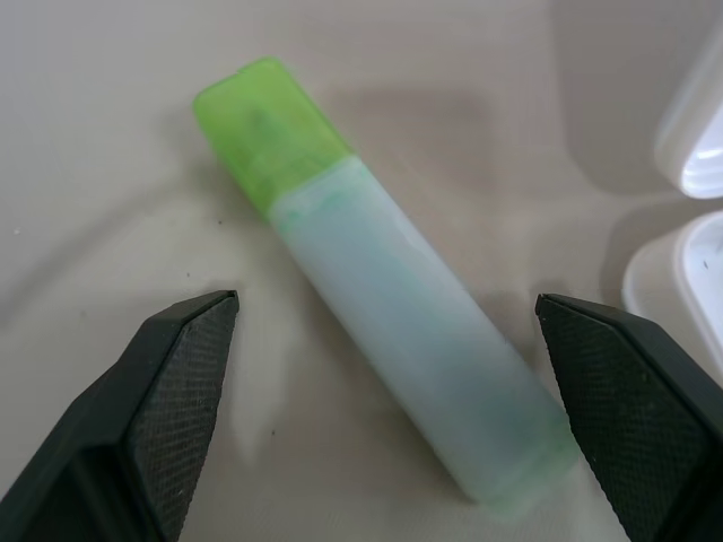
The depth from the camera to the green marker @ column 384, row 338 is four inches.
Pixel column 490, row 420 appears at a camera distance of three inches.
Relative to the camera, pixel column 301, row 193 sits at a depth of four inches.
